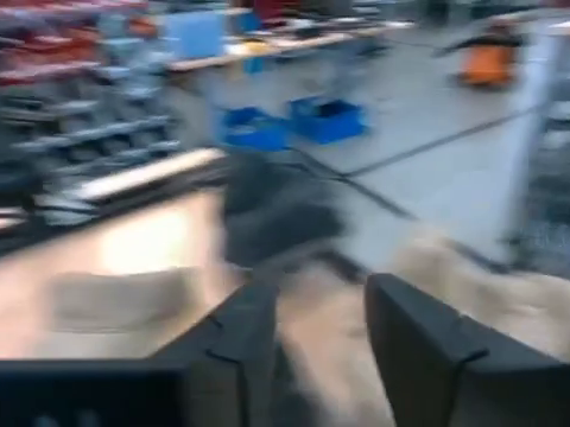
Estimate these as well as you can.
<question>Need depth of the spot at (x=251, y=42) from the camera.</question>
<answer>2.37 m.</answer>
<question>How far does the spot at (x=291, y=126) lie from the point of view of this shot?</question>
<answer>3.03 m.</answer>
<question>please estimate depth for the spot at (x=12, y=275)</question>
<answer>0.58 m.</answer>
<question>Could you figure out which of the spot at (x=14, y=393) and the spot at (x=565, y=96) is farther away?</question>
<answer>The spot at (x=565, y=96).</answer>
